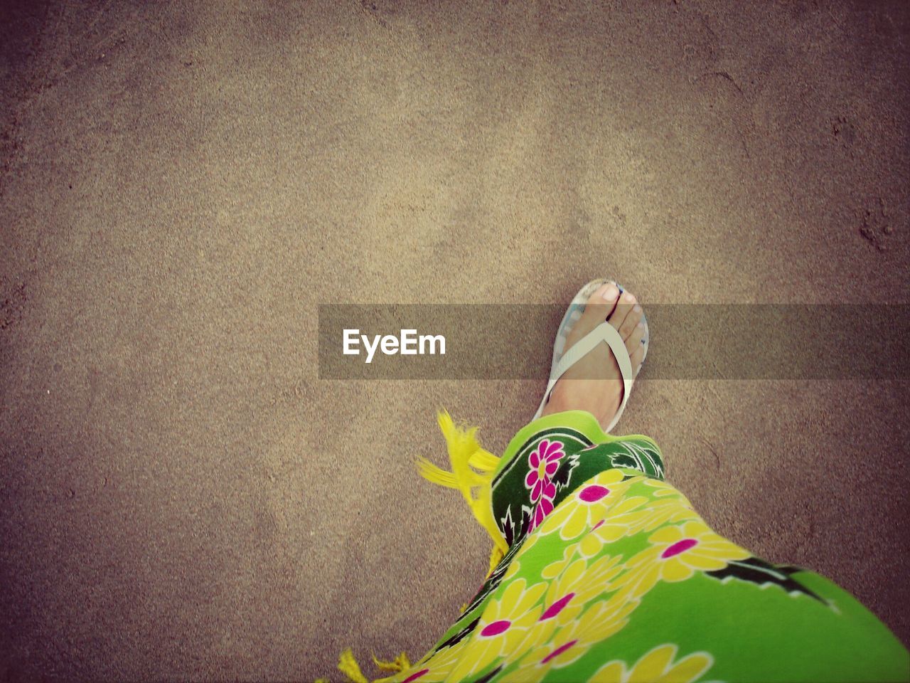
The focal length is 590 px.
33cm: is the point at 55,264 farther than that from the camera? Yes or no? Yes
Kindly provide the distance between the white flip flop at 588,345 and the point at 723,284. 15.0cm
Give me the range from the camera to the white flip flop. 60.1cm
